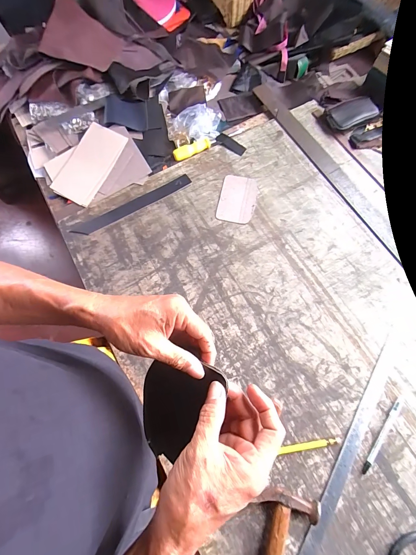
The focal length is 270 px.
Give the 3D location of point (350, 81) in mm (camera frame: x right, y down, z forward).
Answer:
(420, -575, 782)

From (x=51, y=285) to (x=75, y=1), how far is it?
974 millimetres

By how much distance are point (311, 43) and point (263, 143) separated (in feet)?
1.410

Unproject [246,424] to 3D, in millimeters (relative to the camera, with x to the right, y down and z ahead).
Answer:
(37, 141, 256)

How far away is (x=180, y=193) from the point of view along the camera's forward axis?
0.644m

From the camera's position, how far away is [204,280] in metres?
0.572

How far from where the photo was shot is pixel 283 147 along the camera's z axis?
69.2cm

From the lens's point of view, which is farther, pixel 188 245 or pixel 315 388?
pixel 188 245

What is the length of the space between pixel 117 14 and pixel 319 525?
4.327ft

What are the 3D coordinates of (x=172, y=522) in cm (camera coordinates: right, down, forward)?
(-2.8, 18.9, 20.5)

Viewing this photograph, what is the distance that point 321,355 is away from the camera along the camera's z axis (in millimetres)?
520

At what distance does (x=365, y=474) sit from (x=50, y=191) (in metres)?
0.905

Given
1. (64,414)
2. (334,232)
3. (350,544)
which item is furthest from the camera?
(334,232)

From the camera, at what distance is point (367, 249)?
23.20 inches

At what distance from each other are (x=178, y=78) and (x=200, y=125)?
0.227m

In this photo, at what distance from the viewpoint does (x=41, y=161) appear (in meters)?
0.714

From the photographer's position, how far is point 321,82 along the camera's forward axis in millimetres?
779

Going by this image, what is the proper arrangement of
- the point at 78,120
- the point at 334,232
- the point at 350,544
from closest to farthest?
the point at 350,544, the point at 334,232, the point at 78,120

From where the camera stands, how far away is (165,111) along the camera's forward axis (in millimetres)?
750

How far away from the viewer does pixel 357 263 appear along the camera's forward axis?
1.906 feet

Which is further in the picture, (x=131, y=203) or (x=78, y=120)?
(x=78, y=120)

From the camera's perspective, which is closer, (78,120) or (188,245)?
(188,245)

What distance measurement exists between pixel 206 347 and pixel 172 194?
0.465 meters
